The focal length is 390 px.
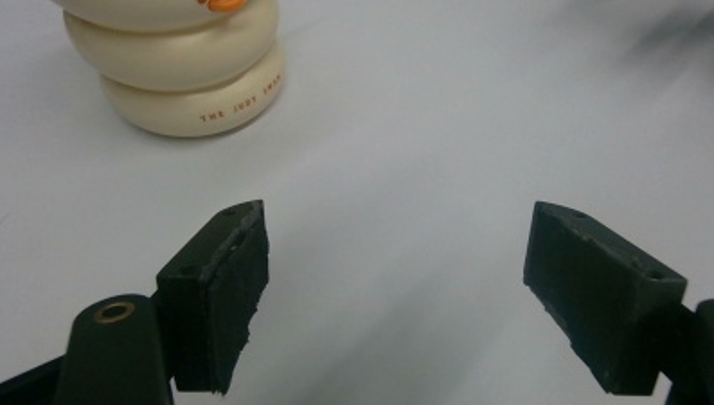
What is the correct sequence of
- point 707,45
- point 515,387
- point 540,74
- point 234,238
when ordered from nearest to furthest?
point 234,238 < point 515,387 < point 540,74 < point 707,45

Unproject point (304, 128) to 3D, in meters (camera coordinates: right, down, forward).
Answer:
(-0.031, -0.044, 0.233)

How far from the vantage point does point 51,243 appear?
0.184 metres

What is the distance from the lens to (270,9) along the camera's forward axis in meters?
0.196

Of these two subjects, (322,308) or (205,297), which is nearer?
(205,297)

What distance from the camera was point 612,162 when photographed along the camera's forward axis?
9.10 inches

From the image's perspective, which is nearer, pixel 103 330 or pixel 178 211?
pixel 103 330

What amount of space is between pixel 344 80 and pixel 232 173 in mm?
99

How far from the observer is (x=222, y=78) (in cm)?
19.3

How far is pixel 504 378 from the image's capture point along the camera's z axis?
16.2 centimetres

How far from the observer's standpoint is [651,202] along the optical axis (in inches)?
8.52

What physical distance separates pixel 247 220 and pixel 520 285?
0.477ft

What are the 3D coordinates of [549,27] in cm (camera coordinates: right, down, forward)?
(15.3, -13.9, 30.6)

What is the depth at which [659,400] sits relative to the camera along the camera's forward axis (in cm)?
16.0

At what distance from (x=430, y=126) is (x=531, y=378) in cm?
14.6

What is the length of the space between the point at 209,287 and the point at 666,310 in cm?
7.9

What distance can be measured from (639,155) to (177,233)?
10.57 inches

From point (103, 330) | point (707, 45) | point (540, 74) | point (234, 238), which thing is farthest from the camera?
point (707, 45)

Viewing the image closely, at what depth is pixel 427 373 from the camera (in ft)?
0.532

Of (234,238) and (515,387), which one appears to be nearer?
(234,238)

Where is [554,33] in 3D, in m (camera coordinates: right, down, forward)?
(0.155, -0.133, 0.302)

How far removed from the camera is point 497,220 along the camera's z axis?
8.07 inches

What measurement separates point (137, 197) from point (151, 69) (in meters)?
0.066
